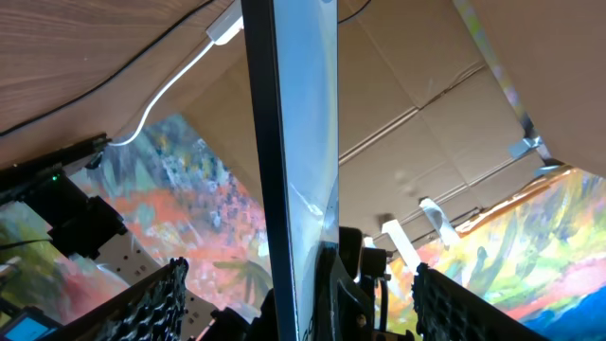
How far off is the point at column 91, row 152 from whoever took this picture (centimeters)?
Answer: 53.1 cm
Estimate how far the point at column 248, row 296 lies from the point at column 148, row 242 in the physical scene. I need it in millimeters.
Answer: 457 mm
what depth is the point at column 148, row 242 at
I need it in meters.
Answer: 1.194 m
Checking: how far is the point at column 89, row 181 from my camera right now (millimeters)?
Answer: 1083 mm
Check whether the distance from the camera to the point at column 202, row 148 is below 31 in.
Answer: No
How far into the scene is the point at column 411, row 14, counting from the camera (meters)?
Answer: 0.823 m
